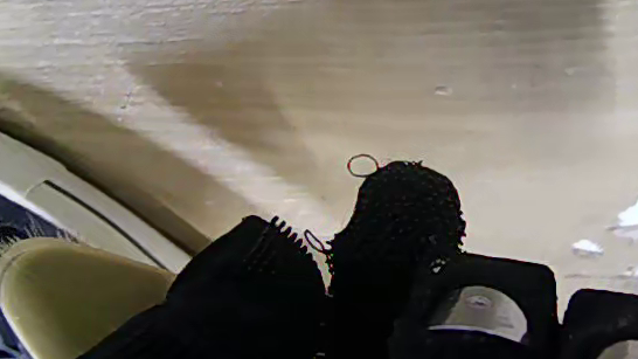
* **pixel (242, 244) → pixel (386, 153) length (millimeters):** 102
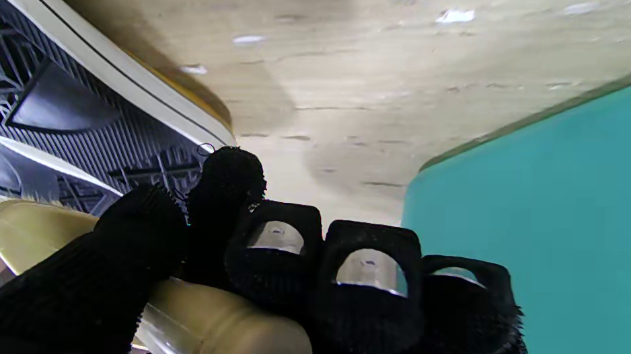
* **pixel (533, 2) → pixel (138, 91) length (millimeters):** 162
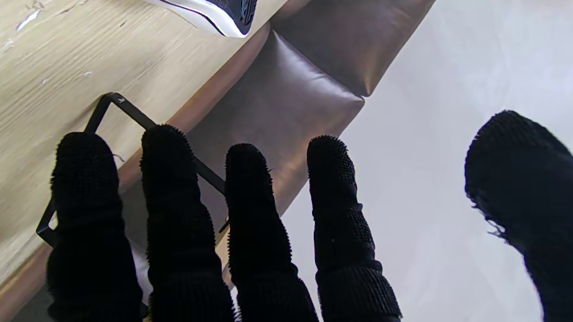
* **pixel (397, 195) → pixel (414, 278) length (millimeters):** 122
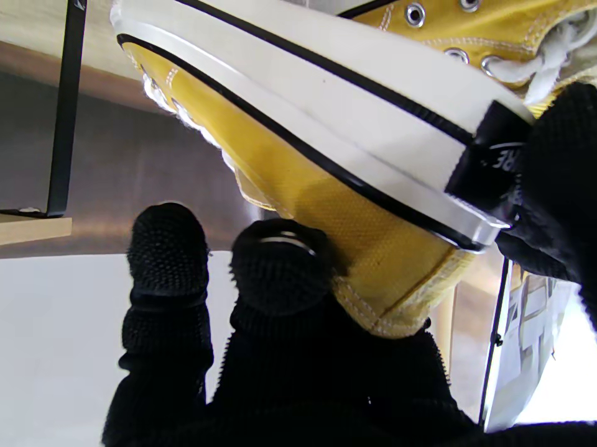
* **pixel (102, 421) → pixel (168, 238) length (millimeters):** 435
